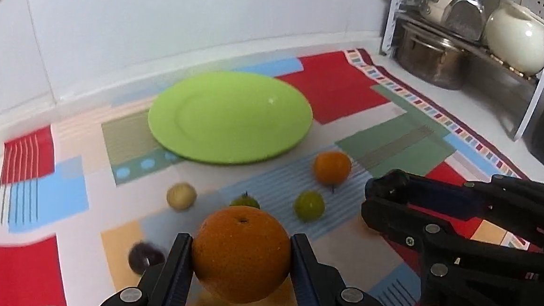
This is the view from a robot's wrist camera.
width of the orange fruit near [240, 246]? Answer: It measures about 35mm.
Do you think the green plate near [219, 118] or the orange fruit near [240, 246] is closer to the camera? Answer: That's the orange fruit.
